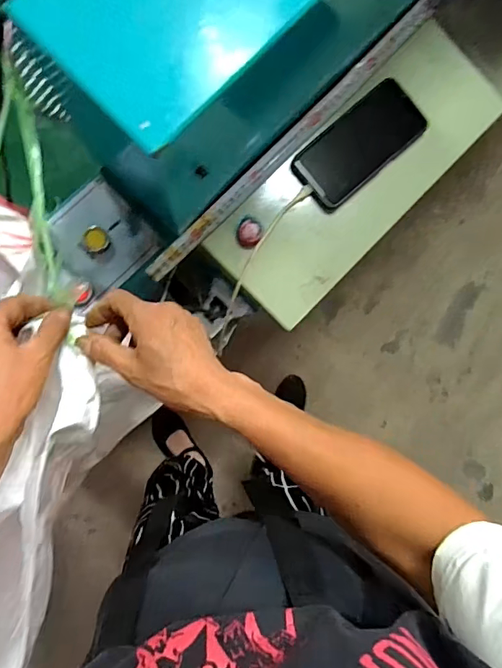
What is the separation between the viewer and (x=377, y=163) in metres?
0.530

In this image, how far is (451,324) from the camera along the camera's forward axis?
1362 mm

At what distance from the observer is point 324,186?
1.737ft

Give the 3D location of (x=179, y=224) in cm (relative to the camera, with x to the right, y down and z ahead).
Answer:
(-8.3, -12.7, 52.0)

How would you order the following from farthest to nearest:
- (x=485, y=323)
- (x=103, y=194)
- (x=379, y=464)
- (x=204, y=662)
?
1. (x=485, y=323)
2. (x=103, y=194)
3. (x=379, y=464)
4. (x=204, y=662)

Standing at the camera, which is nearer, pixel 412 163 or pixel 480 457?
pixel 412 163

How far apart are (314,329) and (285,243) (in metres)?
0.826

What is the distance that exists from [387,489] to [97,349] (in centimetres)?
25.0

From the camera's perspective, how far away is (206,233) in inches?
20.26

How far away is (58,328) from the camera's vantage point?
38.3cm

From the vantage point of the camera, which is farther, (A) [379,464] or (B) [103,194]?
(B) [103,194]

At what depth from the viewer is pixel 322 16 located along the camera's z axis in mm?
518

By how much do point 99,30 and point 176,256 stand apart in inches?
10.16

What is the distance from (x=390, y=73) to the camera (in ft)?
1.737

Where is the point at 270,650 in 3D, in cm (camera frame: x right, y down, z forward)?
(1.2, 18.8, 26.8)

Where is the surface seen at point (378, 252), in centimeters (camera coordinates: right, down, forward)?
(38.7, -24.8, 135.7)

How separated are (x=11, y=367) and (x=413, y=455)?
1279 millimetres

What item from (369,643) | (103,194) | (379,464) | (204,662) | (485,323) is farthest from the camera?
(485,323)

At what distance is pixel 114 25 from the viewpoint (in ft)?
0.914

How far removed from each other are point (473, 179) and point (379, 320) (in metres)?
0.525

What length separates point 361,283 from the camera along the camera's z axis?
1.363 metres

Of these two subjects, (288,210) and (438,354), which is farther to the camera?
(438,354)

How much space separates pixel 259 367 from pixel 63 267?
2.683ft
